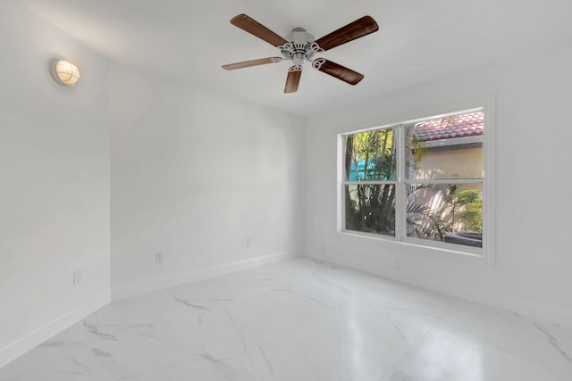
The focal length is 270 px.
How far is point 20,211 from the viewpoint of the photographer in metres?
1.88

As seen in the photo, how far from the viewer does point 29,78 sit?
1943 millimetres

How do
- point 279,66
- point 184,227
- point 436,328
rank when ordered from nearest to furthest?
point 436,328
point 279,66
point 184,227

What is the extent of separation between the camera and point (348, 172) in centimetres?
421

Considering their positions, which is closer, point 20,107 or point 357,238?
point 20,107

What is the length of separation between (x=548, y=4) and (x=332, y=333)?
283 cm

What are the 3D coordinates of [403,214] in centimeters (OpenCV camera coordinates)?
(155, 32, 351)

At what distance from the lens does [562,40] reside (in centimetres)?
223

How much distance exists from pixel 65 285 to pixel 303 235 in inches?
127

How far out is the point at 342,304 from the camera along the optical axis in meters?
2.71

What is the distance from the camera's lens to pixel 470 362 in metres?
1.83

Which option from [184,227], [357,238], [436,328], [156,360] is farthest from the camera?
[357,238]

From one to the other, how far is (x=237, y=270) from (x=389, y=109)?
2996 mm

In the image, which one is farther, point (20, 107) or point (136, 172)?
point (136, 172)

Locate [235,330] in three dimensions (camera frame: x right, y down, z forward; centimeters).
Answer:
(-42, 116, 220)

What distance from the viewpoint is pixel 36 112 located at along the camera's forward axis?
1.99 m

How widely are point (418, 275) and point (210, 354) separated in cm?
252

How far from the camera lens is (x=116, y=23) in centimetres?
203

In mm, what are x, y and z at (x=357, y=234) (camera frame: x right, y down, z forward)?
(1071, 660, 4016)

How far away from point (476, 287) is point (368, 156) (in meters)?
2.07

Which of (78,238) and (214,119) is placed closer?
(78,238)

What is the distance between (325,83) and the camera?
314 cm

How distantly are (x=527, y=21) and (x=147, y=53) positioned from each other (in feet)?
10.3
